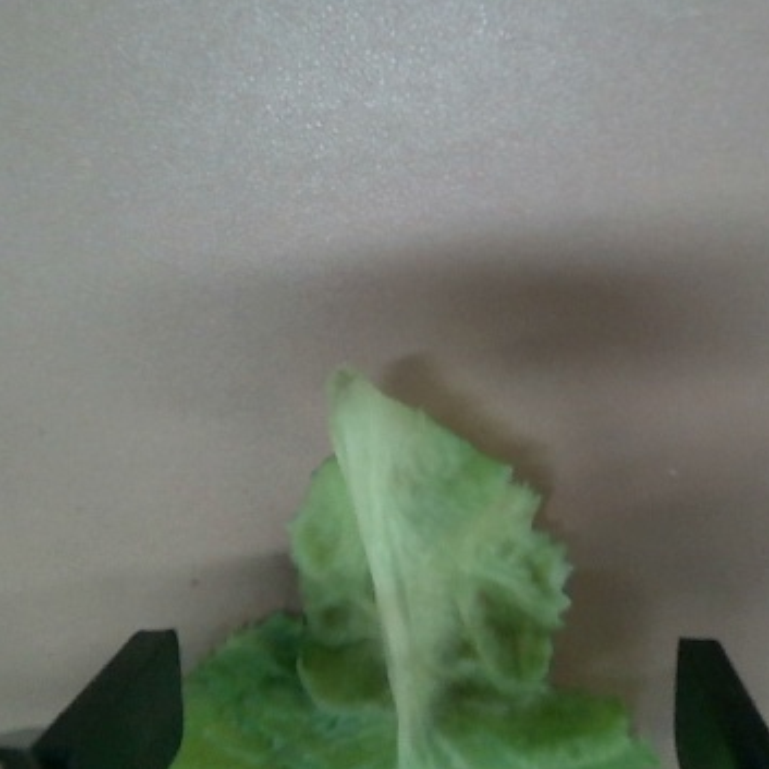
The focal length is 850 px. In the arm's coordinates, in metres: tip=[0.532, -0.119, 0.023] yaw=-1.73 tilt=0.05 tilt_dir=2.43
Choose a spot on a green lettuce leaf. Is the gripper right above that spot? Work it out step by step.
Green lettuce leaf: at (410, 698)
Going straight down, the gripper lands at: (439, 633)
Offset right in the picture: about -0.006 m
Offset up in the picture: about -0.015 m
Picture right, in the arm's axes = (cos(yaw), sin(yaw)) = (cos(-1.73), sin(-1.73)) = (-0.159, -0.987)
Picture up, in the arm's axes = (-sin(yaw), cos(yaw)) = (0.987, -0.159)
Move = offset right * picture right + offset up * picture up = -0.006 * (-0.159, -0.987) + (-0.015) * (0.987, -0.159) = (-0.014, 0.008) m
New position = tip + move = (0.532, -0.119) + (-0.014, 0.008) = (0.518, -0.111) m
Distance to move = sqrt((-0.014)^2 + 0.008^2) = 0.016 m
Lined up (within 0.02 m)? 0.016 < 0.02, so yes
